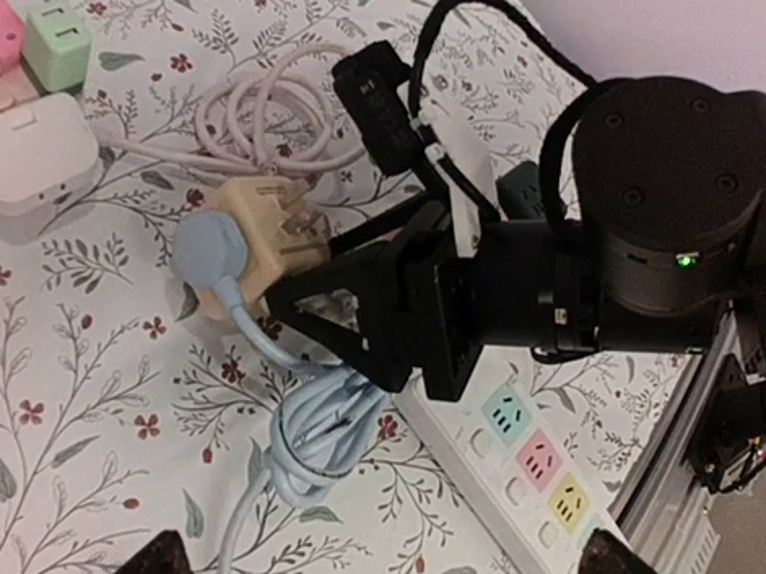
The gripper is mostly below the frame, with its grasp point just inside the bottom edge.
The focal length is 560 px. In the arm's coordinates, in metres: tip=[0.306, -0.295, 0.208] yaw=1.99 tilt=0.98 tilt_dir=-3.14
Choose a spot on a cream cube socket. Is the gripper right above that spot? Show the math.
Cream cube socket: pixel (36, 152)
Where the gripper would land: (175, 526)
Offset right in the picture: about -0.109 m
Offset up in the picture: about 0.168 m
Picture right, in the arm's axes = (cos(yaw), sin(yaw)) = (cos(1.99), sin(1.99)) = (-0.407, 0.913)
Picture up, in the arm's axes = (-sin(yaw), cos(yaw)) = (-0.913, -0.407)
Move = offset right * picture right + offset up * picture up = -0.109 * (-0.407, 0.913) + 0.168 * (-0.913, -0.407) = (-0.109, -0.168) m
New position = tip + move = (0.306, -0.295) + (-0.109, -0.168) = (0.197, -0.463) m
Distance to move = sqrt((-0.109)^2 + (-0.168)^2) = 0.200 m
Lined up (within 0.02 m)? 0.200 >= 0.02, so no
